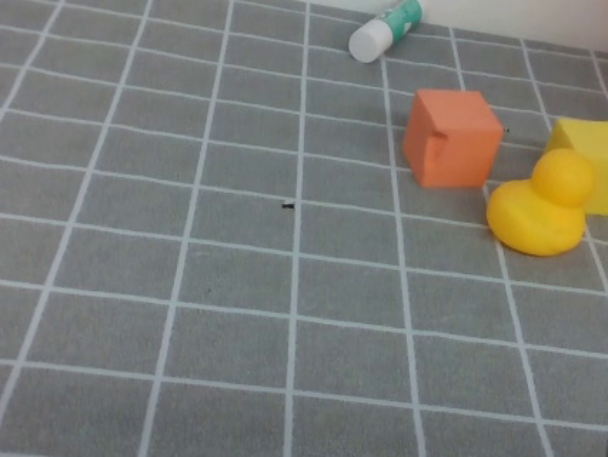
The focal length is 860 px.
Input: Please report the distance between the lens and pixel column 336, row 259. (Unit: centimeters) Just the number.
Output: 39.9
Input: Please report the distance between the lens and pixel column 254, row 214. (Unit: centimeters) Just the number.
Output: 41.5
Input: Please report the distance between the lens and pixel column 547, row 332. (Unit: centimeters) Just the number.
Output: 38.3
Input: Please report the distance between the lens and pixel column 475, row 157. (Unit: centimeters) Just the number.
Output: 44.6
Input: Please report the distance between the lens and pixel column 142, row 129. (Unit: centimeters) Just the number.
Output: 45.4
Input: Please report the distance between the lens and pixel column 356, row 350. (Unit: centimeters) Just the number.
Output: 35.6
